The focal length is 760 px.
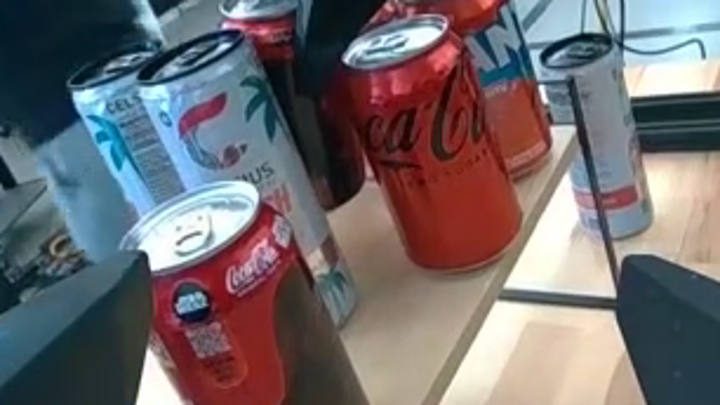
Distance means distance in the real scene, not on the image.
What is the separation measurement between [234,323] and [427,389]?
0.121 metres

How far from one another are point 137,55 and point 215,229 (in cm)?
15.5

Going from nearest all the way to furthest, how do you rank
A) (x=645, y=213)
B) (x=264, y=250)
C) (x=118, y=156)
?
(x=264, y=250), (x=118, y=156), (x=645, y=213)

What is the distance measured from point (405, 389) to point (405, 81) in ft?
0.453

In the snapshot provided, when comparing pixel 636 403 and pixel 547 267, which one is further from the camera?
pixel 547 267

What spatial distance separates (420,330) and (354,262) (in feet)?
0.262

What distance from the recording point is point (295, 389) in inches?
10.76

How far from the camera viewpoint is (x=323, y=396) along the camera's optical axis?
0.284m

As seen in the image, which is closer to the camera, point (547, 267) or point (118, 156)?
point (118, 156)

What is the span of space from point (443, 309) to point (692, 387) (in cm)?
29.2

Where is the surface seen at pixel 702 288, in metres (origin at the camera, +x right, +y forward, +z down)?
(0.041, 0.094, 0.010)

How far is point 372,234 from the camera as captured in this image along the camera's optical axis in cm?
46.2

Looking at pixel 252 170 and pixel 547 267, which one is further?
pixel 547 267

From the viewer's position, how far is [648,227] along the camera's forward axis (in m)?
0.616

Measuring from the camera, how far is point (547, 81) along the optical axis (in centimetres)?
53.3

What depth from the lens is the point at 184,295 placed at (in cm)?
24.9

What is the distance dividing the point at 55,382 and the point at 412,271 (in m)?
0.348

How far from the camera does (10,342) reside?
0.245 feet

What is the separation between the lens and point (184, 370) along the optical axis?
0.262 metres

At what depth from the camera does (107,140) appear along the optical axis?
0.376 m

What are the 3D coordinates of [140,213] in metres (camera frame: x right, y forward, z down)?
(-0.117, 0.400, 0.005)

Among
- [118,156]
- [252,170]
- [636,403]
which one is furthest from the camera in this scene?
[636,403]

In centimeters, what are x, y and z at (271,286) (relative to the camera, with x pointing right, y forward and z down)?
(-3.0, 26.0, 2.8)
